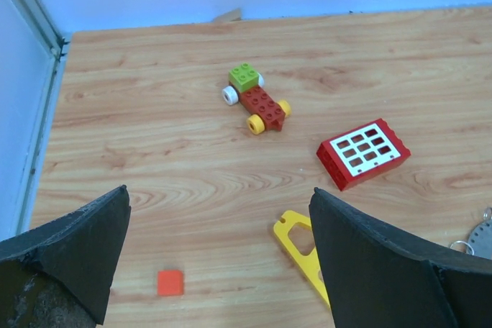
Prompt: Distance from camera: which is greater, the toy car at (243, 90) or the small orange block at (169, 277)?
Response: the toy car

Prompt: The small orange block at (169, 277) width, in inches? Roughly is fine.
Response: 1 in

